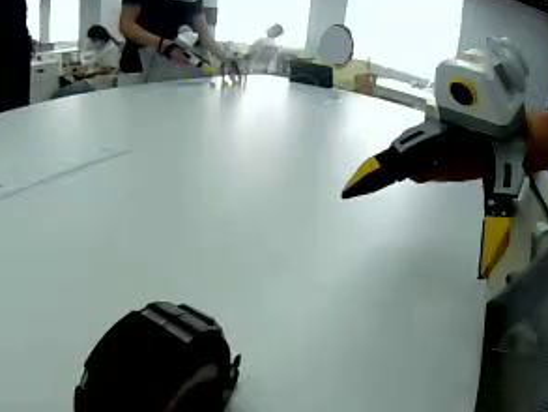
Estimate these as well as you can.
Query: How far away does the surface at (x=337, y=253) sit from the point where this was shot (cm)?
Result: about 42.9 cm
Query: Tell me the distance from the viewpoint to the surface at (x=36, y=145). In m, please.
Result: about 0.664 m
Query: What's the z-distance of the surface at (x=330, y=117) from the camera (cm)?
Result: about 119.9 cm
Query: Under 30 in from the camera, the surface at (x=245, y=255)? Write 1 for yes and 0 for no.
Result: 1
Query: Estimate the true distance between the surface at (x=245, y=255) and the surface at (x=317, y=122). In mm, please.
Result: about 748 mm
